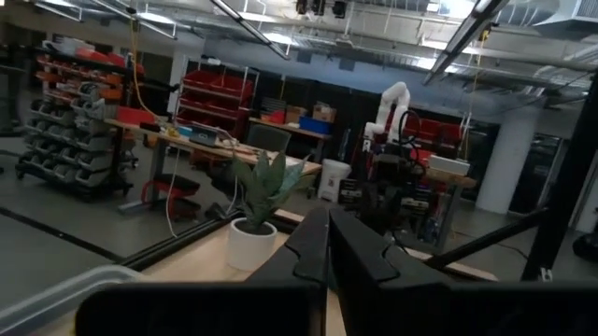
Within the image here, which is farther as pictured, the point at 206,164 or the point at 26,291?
the point at 206,164

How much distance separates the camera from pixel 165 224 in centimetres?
281.2

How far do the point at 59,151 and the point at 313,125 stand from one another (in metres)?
3.256

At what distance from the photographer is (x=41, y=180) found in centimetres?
317.9

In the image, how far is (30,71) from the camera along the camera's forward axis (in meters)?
3.298

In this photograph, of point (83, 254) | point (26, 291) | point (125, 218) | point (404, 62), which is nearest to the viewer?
point (26, 291)

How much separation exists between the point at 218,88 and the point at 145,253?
5040mm

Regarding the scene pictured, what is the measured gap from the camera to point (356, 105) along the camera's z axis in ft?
16.285

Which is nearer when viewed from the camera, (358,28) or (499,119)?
(358,28)

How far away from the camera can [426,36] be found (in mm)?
4204

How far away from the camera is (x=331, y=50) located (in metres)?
5.205

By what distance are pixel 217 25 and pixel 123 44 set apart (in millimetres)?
1530

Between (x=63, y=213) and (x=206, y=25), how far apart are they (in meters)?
4.000

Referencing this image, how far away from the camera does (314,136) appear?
15.956 feet

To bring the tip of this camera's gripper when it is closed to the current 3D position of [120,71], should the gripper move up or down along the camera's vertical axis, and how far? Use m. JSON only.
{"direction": "up", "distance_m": 0.965}

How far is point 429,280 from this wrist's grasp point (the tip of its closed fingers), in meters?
0.056

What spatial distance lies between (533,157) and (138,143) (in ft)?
20.165

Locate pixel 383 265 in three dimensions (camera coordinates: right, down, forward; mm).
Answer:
(17, 20, 64)

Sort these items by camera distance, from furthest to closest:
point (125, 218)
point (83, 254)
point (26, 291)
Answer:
1. point (125, 218)
2. point (83, 254)
3. point (26, 291)

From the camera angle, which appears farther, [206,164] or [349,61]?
[349,61]

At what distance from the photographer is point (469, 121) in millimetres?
5096

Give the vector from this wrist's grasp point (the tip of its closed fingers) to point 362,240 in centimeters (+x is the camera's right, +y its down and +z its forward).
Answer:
(0.6, -0.1, -3.2)

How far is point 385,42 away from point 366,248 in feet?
17.428

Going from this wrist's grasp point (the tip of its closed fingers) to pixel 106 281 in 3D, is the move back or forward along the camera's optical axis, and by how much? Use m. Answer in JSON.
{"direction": "forward", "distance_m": 0.271}

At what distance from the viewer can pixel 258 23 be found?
16.424 feet

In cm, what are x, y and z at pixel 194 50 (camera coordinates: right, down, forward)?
(-191.3, -216.7, 542.0)

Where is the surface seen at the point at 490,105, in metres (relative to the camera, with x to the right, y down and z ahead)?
(3.188, -1.099, 5.059)
